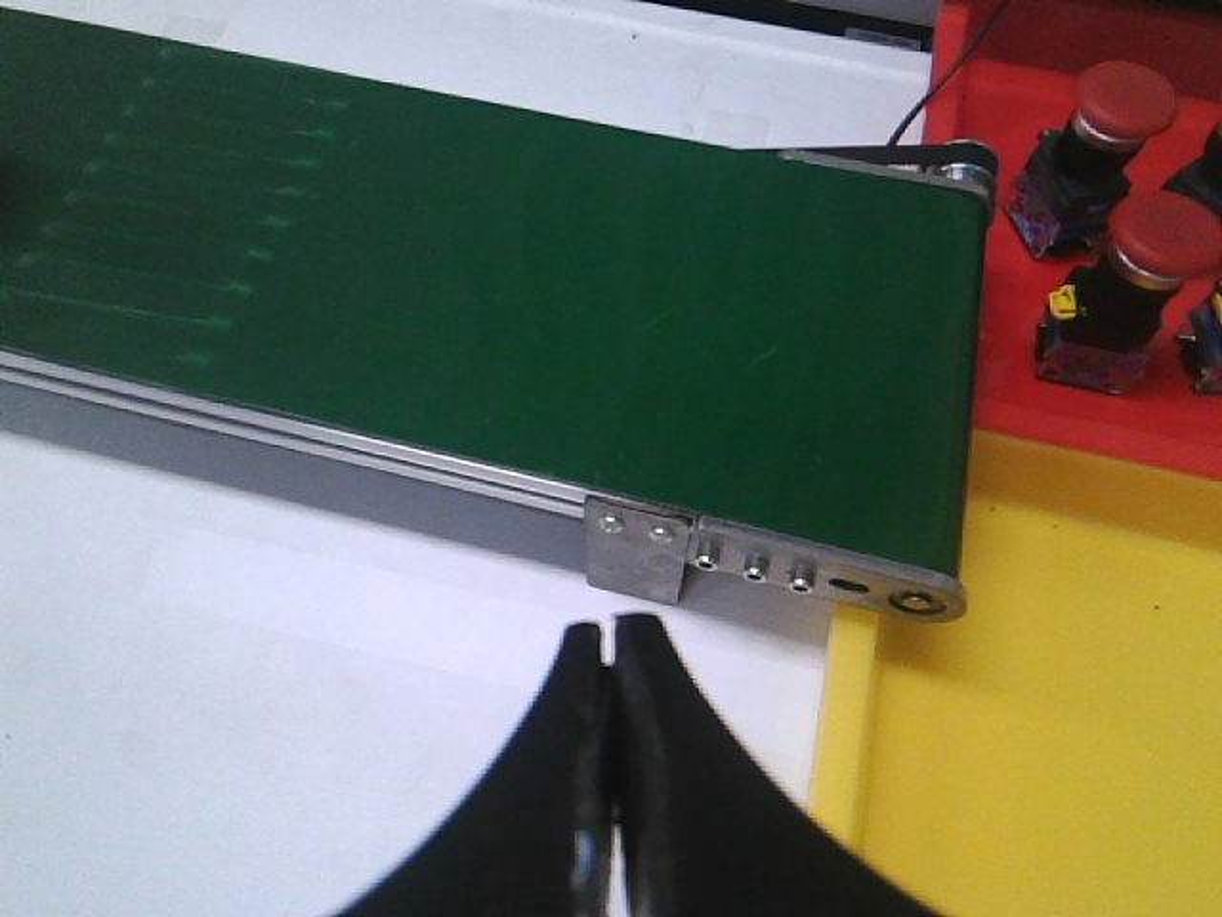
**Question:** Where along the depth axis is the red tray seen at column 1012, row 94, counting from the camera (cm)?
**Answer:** 46.8 cm

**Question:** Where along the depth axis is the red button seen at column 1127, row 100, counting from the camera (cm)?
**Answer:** 35.6 cm

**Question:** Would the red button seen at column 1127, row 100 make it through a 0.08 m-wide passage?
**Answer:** yes

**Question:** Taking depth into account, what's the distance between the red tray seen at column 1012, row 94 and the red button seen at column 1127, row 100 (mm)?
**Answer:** 120 mm

